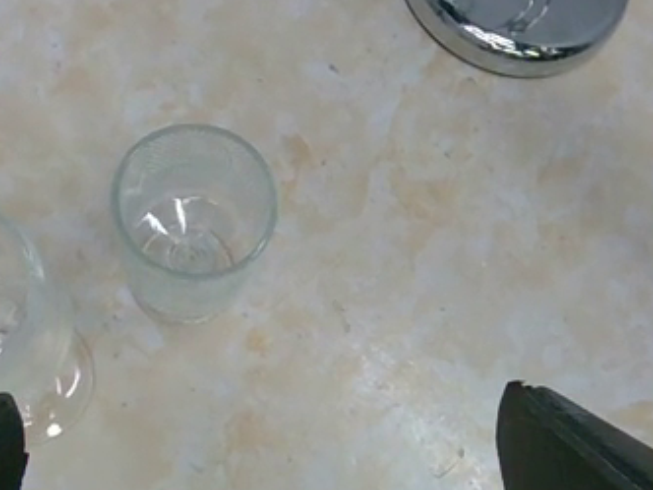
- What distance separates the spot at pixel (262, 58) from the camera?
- 49.8 cm
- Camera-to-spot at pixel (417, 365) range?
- 45.9 cm
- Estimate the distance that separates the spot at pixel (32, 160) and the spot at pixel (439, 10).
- 25.0 cm
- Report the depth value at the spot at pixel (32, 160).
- 45.2 cm
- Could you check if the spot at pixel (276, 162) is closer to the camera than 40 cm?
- no
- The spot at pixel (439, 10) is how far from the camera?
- 51.5 cm
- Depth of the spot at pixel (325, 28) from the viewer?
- 51.3 cm
